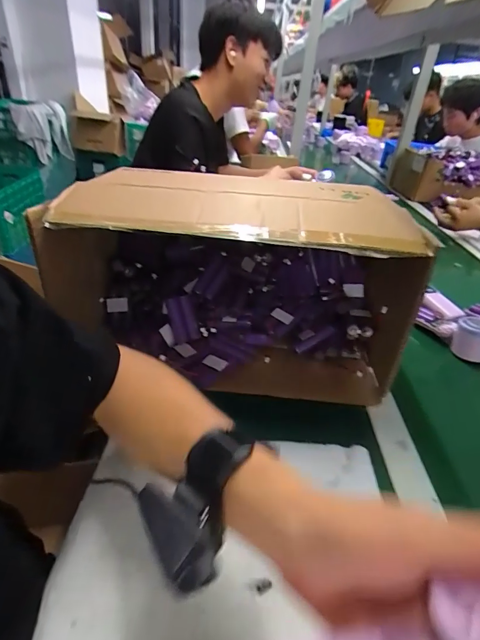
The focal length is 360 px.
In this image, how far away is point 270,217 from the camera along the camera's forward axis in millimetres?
440

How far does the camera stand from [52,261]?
0.482 m

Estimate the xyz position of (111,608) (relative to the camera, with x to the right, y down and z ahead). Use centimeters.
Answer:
(-9.4, 21.1, 26.5)

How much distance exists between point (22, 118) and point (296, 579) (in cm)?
271.8

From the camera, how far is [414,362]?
2.126ft

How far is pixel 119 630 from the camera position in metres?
0.256

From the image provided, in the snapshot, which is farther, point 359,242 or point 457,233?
point 457,233

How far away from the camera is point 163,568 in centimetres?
20.9

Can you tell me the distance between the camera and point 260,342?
1.710ft

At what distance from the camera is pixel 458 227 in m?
1.092

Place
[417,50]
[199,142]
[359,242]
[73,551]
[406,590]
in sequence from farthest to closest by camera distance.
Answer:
[417,50] → [199,142] → [359,242] → [73,551] → [406,590]

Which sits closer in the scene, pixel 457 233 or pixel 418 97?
pixel 457 233

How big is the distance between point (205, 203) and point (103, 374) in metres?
0.238

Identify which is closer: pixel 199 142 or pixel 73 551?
pixel 73 551

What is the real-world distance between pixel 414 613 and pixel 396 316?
0.351 metres

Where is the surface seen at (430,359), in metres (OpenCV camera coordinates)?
(0.332, 0.069, 0.630)

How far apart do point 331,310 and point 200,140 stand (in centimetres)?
75.1

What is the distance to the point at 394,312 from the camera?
0.455 metres

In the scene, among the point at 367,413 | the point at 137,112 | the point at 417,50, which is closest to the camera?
the point at 367,413

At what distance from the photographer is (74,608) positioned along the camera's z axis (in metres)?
0.265

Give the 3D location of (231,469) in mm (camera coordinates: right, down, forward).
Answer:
(-5, 91, 219)

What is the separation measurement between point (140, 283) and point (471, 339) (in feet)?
1.690

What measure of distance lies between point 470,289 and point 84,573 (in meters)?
1.191
